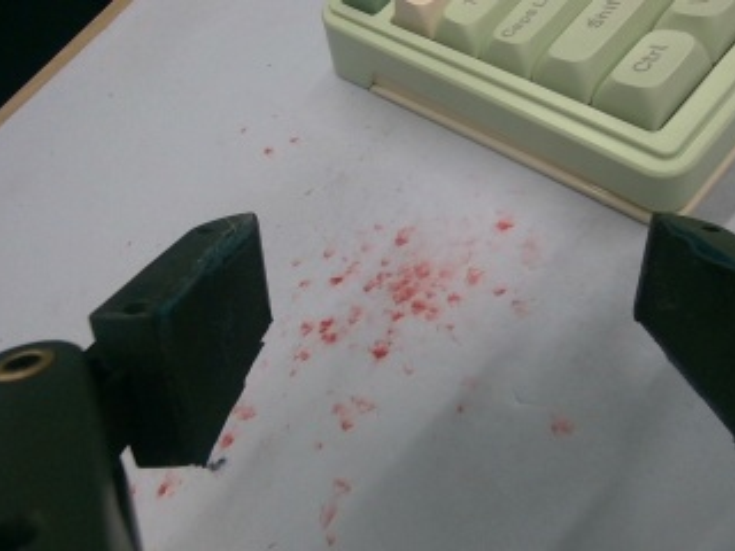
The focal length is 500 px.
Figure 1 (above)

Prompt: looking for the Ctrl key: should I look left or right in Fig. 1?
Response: Right

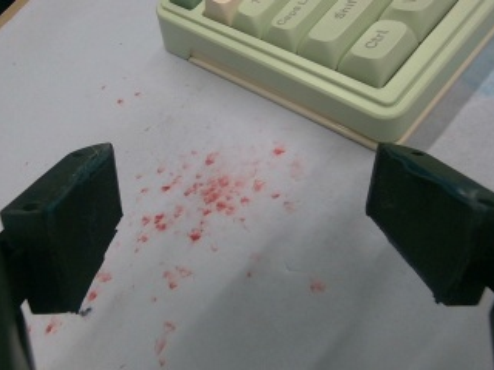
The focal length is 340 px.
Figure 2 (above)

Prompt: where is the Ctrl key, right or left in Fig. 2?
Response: Right

